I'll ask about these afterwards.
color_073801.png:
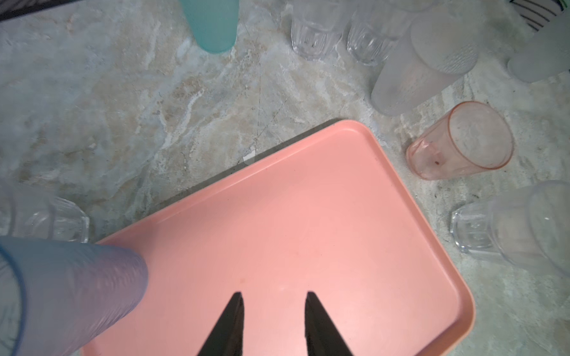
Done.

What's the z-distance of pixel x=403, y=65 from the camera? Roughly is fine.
245 millimeters

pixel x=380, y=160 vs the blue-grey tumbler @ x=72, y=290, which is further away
Pixel x=380, y=160

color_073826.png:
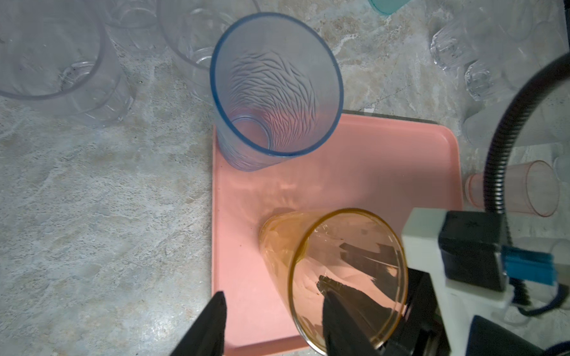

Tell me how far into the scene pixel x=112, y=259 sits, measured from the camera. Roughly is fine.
207 millimeters

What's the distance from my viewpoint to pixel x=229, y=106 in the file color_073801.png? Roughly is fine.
287 millimeters

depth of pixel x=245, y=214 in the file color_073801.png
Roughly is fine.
254 millimeters

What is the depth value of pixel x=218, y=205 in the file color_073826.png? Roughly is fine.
242 millimeters

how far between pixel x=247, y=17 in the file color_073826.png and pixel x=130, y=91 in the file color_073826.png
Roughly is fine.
172 millimeters

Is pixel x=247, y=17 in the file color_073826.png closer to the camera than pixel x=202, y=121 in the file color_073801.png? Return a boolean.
True

